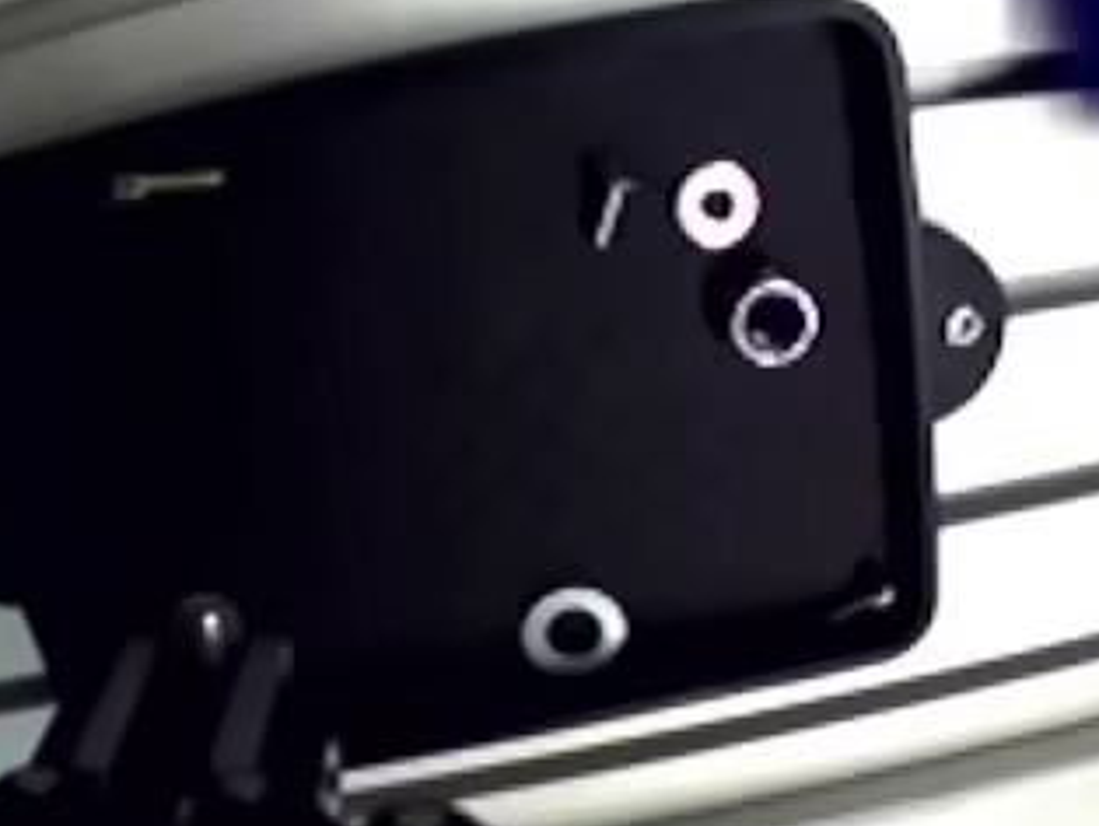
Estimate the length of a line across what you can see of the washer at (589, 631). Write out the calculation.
True size ≈ 2.4 cm
Edge pixels: (523, 631), (628, 631)
Apparent size = 628 − 523 = 105 px
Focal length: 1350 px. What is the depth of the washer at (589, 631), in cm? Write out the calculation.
Distance from the camera = focal length × true size ÷ apparent size = 1350 × 2.4 ÷ 105 = 30.9 cm
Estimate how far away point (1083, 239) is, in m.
0.272
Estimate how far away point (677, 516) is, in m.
0.295
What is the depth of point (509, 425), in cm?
28.3
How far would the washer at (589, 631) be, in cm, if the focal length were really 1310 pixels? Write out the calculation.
Distance from the camera = focal length × true size ÷ apparent size = 1310 × 2.4 ÷ 105 = 29.9 cm
